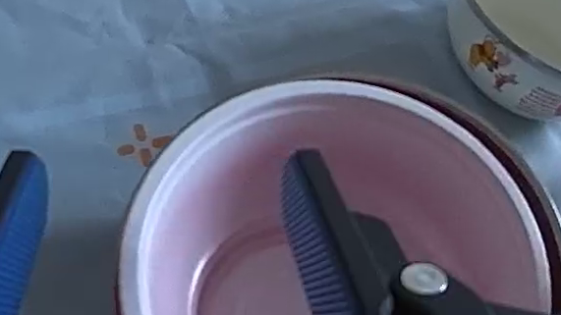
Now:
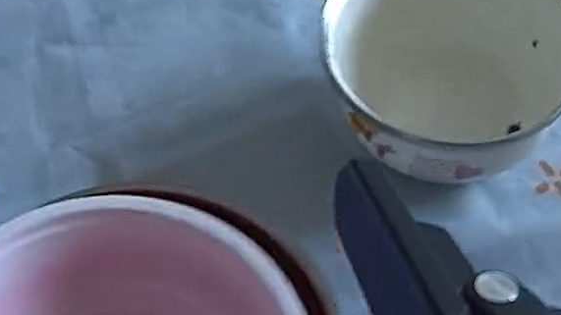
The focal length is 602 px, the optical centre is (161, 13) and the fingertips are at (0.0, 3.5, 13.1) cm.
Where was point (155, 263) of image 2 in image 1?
[365, 155]
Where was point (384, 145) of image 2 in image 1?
[507, 75]
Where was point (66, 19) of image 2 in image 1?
out of view
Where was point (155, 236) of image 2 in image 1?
[376, 127]
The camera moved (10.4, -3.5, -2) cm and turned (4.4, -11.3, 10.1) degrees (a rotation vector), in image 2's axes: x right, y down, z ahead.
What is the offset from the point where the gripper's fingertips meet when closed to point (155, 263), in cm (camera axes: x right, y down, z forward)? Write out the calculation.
Match in image 1: (365, 155)
Lens distortion: large, but it mostly cancels out here
Corrected for the turn = (365, 155) rotated by (-4.4, 11.3, -10.1) degrees = (544, 167)
Parallax in x = 544 − 155 = 389 px
Pixels from centre = 544 − 161 = 383 px
Depth = (focal length × move right − pixels from centre × move ahead) / parallax = (602 × 10.4 − 383 × (-2)) / 389 = (6260.8 − (-766)) / 389 = 7026.8 / 389 = 18.1 cm
Right of the camera ≈ -0.2 cm
Down from the camera ≈ 8.0 cm
From the fingertips = (right, down, depth) − fingertips = (-0.2, 8.0, 18.1) − (0.0, 3.5, 13.1) = (-0.2, 4.5, 5.0) cm
Would the fingertips close on that exact spot? no
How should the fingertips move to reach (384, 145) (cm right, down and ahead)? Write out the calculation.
Match in image 1: (507, 75)
Lens distortion: too large to triangulate
Depth ≈ 19.8 cm
Right of the camera ≈ 7.8 cm
Down from the camera ≈ 4.6 cm
From the fingertips = (right, down, depth) − fingertips = (7.8, 4.6, 19.8) − (0.0, 3.5, 13.1) = (7.8, 1.1, 6.7) cm
Would the fingertips close on that exact spot? no
